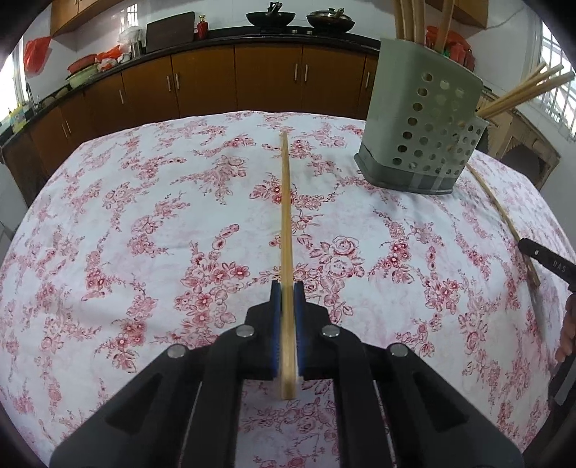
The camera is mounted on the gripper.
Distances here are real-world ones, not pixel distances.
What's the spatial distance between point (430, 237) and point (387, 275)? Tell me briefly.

About 6.7 centimetres apart.

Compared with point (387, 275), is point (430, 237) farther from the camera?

yep

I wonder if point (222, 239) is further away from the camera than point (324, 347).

yep

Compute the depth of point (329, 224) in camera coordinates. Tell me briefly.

Maybe 16.8 centimetres.

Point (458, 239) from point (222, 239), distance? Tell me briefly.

Close to 21.3 centimetres.

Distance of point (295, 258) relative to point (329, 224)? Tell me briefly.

4.1 centimetres

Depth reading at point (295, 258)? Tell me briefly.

The depth is 14.7 centimetres.

